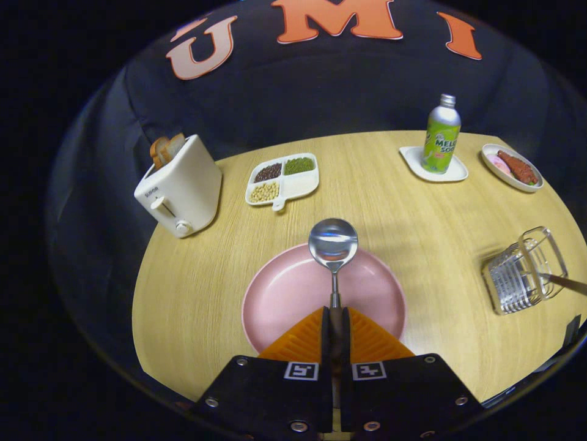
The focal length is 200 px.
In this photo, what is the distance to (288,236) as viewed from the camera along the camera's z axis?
34.0 centimetres

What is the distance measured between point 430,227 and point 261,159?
47.5 cm

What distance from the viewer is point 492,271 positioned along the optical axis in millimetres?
157

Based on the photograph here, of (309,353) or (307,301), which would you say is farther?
(307,301)

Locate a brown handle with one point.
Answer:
[570, 283]

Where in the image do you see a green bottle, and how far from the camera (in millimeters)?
[441,136], 255 millimeters

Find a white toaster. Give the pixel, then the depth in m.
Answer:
(180, 186), 0.329 m

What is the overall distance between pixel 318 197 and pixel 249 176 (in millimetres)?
225

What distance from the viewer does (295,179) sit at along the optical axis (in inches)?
16.43

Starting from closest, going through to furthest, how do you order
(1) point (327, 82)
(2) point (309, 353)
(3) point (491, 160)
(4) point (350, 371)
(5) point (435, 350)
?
1. (4) point (350, 371)
2. (2) point (309, 353)
3. (5) point (435, 350)
4. (3) point (491, 160)
5. (1) point (327, 82)

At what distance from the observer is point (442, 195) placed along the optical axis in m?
0.293

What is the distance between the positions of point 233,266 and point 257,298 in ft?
0.335

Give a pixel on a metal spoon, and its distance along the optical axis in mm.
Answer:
(334, 244), 156 mm

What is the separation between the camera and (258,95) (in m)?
0.515

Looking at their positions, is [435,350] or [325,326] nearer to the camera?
[325,326]

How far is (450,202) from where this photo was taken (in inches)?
10.95

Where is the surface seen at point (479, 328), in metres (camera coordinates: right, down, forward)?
(0.236, 0.168, 0.137)

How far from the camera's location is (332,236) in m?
0.159

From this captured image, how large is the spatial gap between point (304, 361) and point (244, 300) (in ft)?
0.629

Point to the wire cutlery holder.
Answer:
(518, 279)

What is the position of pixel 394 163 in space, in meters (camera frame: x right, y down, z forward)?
(0.218, -0.151, 0.389)

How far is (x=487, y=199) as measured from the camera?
250 millimetres

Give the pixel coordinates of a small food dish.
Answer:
[513,166]
